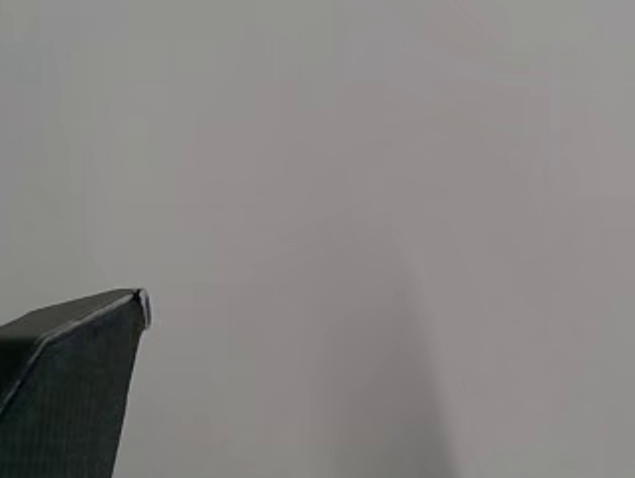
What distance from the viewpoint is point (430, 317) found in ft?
0.536

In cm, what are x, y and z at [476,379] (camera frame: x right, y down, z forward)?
(3.2, 2.8, 15.5)

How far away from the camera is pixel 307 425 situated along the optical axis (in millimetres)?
143

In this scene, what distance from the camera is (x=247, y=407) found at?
143mm

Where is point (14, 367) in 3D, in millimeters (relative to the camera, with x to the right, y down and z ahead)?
(-26, 11, 69)

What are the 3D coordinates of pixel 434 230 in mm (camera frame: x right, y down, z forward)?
(27, -2, 180)

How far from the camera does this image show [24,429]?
68mm

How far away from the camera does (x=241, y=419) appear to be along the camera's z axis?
141 mm

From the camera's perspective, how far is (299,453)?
5.47 inches

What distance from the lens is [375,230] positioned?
17.7 cm

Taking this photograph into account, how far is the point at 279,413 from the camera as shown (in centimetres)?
14.3

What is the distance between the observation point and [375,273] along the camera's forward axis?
169 mm
